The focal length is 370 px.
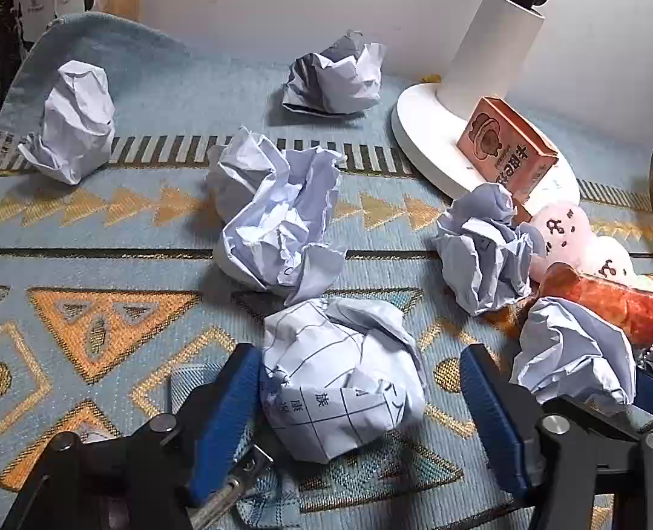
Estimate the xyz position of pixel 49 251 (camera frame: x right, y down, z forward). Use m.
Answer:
(-0.134, -0.005, 0.143)

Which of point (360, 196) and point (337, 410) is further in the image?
point (360, 196)

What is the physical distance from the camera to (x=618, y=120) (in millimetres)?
336

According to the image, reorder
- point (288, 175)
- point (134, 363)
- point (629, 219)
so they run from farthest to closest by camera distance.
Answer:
point (629, 219)
point (288, 175)
point (134, 363)

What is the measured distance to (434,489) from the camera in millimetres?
119

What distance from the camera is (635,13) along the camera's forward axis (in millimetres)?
215

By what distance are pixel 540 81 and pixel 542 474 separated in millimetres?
375

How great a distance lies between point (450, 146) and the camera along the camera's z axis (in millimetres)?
222

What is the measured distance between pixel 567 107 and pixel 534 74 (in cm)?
7.1

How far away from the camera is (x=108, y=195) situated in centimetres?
16.8

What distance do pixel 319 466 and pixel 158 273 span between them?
0.103 meters

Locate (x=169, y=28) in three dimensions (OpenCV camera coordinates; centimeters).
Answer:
(-12.7, -18.1, 22.8)

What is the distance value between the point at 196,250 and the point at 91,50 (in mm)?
152

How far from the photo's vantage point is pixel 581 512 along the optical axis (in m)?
0.043

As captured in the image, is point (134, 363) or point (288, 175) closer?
point (134, 363)

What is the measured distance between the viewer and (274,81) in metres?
0.255

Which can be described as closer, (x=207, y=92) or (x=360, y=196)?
(x=360, y=196)

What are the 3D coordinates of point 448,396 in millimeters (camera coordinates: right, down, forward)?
(50, 56, 144)

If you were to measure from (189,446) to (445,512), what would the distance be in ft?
0.338

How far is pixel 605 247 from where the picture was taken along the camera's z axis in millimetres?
168

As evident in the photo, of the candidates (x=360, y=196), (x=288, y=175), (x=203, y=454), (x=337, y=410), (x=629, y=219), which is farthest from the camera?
(x=629, y=219)

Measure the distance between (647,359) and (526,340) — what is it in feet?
0.419

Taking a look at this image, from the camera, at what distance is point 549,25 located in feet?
0.811
